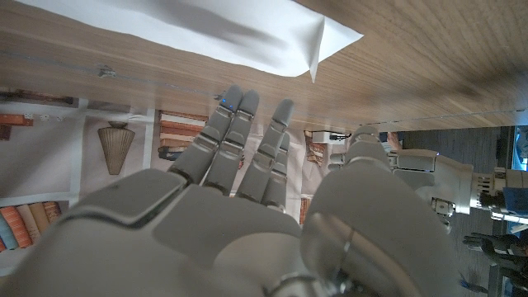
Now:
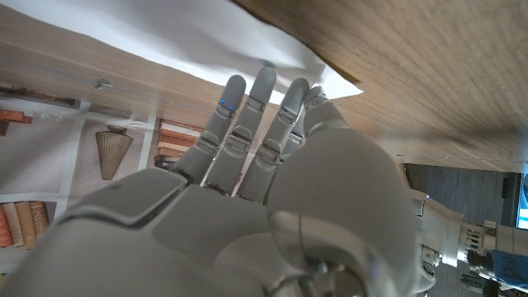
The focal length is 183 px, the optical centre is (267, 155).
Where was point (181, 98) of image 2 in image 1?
[183, 79]
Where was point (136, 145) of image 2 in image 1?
[139, 139]
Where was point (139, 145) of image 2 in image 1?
[141, 138]
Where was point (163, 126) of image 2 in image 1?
[163, 118]
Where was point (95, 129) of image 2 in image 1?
[96, 126]
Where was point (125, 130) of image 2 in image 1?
[126, 125]
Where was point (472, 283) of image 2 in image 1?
[474, 243]
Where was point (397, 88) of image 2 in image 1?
[393, 35]
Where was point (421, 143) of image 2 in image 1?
[417, 102]
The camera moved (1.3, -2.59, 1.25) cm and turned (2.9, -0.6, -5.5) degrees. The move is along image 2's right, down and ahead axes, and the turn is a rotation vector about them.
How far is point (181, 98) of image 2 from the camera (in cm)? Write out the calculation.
In image 1: (183, 79)
Lens distortion: small, but non-square pixels can throw off triangulation
Depth by eye ≈ 27.5 cm
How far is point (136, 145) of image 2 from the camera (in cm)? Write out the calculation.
In image 1: (139, 139)
Lens distortion: small
Without the rotation = (139, 139) rotated by (-2.9, 0.6, 5.5) degrees = (144, 136)
Parallax in y = 136 - 145 = -9 px, too small to triangulate
Depth by eye ≈ 52.3 cm
